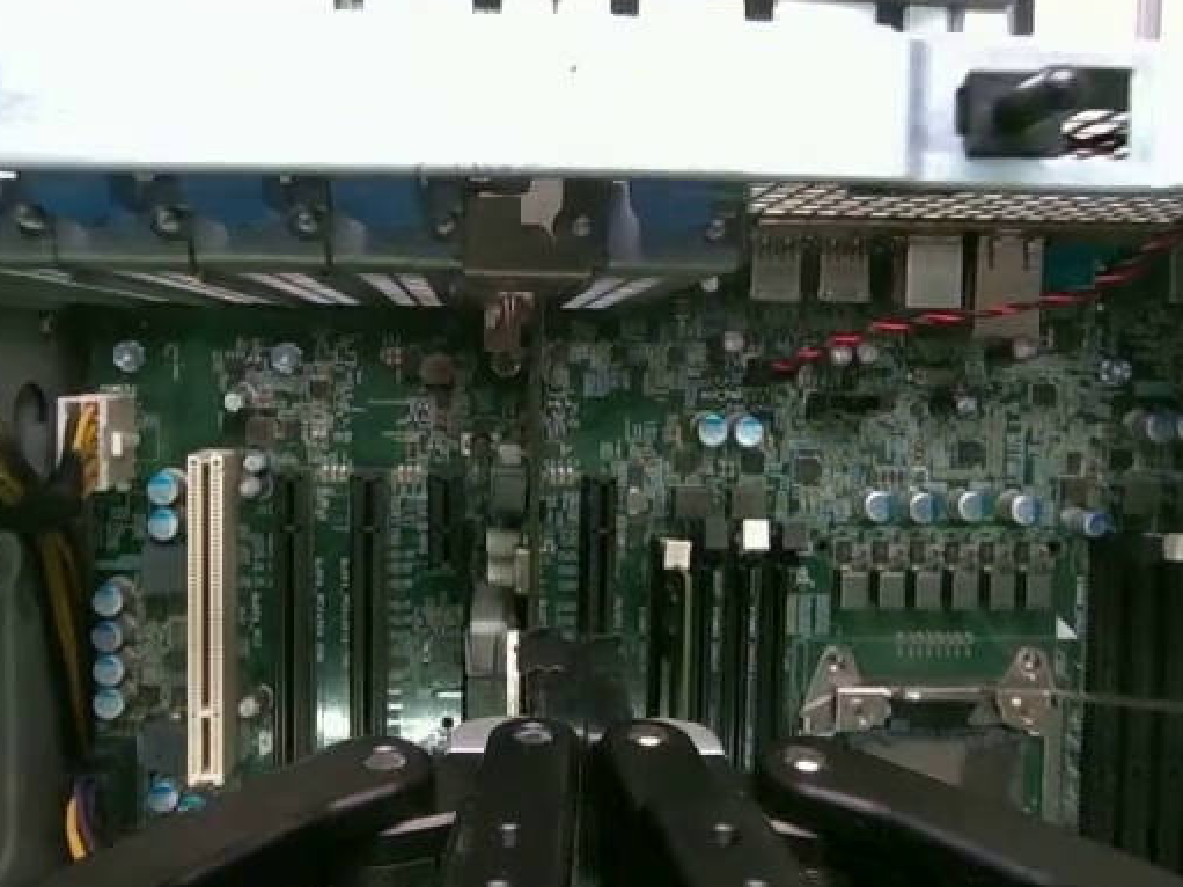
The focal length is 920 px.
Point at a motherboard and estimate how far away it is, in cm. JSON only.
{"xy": [420, 529], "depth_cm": 24.5}
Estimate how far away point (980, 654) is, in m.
0.252
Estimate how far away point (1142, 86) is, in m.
0.099
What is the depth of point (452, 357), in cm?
24.5
